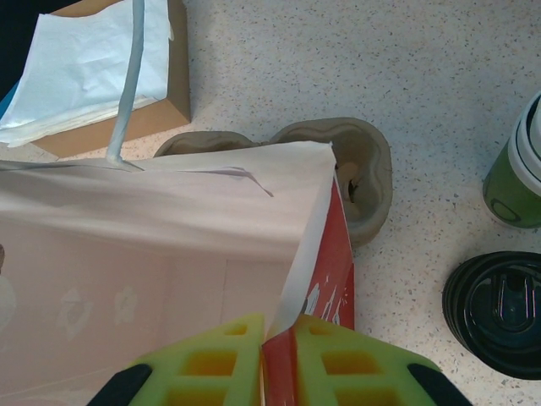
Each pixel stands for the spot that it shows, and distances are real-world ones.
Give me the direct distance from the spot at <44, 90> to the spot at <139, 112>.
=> 0.147 m
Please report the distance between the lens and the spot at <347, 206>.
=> 0.296 m
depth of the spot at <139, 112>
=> 0.393 m
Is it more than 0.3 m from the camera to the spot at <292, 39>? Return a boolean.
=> true
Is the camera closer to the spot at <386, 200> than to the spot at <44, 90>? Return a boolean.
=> true
